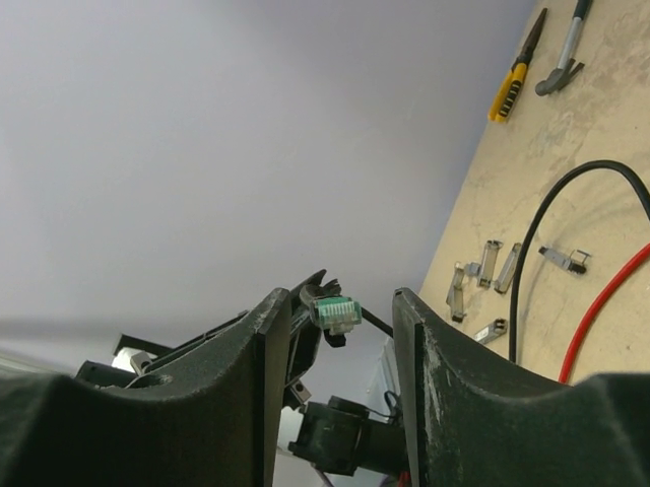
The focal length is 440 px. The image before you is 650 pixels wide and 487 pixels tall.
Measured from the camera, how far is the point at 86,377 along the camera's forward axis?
1.066ft

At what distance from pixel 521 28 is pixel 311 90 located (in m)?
0.359

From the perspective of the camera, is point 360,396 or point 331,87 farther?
point 360,396

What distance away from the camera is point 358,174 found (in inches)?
30.39

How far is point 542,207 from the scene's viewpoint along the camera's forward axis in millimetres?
393

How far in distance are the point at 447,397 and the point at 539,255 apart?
0.413 m

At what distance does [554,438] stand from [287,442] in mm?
554

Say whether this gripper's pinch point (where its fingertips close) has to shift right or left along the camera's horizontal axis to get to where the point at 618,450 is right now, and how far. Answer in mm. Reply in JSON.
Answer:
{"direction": "right", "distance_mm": 16}

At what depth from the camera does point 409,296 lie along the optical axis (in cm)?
12.9

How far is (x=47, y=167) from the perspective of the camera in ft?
2.574

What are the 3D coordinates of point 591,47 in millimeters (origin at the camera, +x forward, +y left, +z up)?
(458, -286, 211)

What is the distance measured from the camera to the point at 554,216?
0.428 metres

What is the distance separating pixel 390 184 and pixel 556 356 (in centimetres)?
46.8

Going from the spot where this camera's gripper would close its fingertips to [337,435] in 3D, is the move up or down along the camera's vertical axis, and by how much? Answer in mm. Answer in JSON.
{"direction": "down", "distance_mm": 206}

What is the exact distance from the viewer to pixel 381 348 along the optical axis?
0.867 metres

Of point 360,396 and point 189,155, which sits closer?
point 189,155

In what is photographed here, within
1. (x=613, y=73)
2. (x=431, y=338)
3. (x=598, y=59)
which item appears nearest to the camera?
(x=431, y=338)

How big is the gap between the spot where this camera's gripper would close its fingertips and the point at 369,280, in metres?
0.675

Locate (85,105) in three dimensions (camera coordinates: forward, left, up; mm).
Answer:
(759, 402, 233)

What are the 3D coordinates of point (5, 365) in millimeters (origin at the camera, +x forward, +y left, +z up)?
(849, 602, -231)

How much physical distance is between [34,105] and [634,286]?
34.85 inches

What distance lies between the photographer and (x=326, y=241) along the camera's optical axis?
802 mm

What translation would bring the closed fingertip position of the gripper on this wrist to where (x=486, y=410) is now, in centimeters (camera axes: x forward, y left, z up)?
(-10.2, -1.2, 1.0)

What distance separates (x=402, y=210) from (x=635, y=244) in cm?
48.6

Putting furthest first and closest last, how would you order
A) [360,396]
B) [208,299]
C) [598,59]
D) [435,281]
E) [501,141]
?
[360,396], [208,299], [435,281], [501,141], [598,59]

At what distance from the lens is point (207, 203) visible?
792mm

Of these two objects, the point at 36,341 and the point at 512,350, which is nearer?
the point at 512,350
